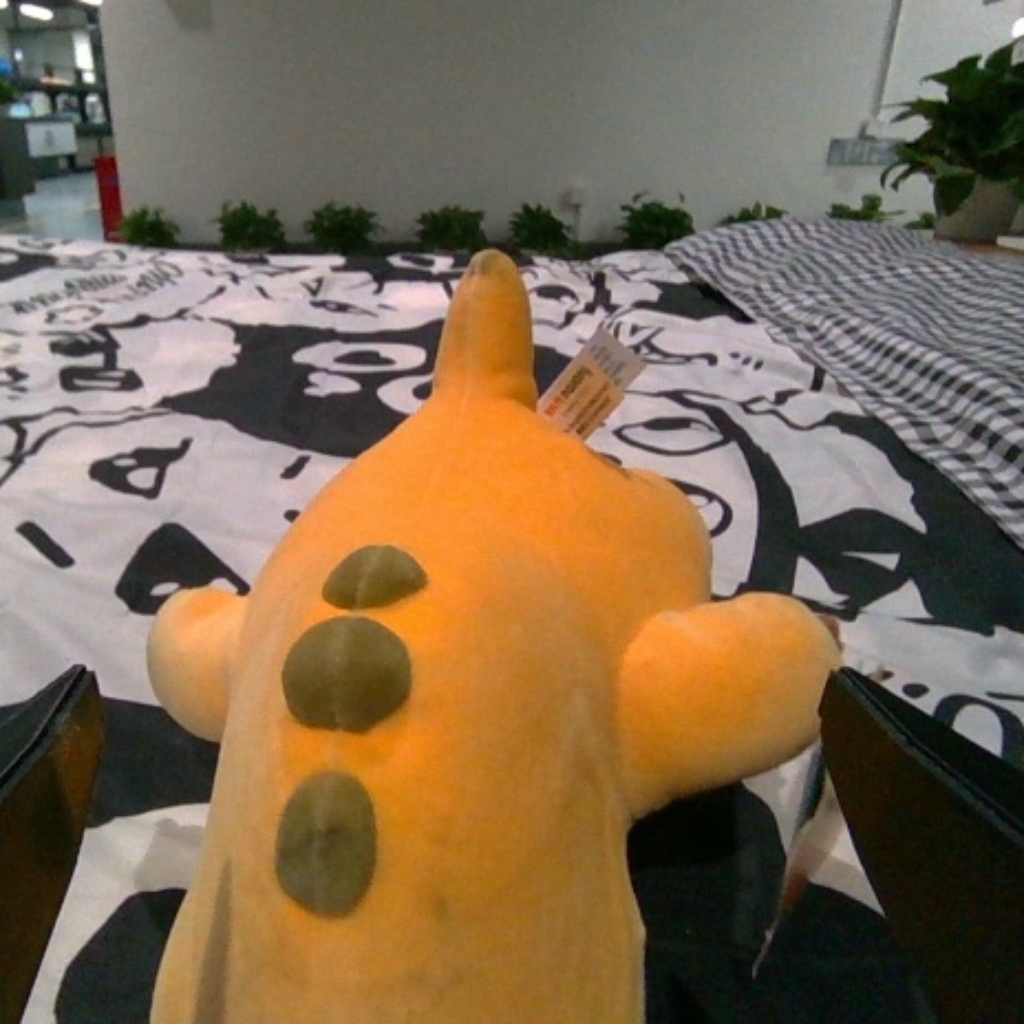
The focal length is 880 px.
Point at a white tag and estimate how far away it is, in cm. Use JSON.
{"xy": [590, 385], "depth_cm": 28.6}
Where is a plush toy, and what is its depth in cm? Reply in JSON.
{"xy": [477, 665], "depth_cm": 16.2}
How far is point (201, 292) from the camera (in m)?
1.105
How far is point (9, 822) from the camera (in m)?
0.081
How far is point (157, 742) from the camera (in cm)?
32.0
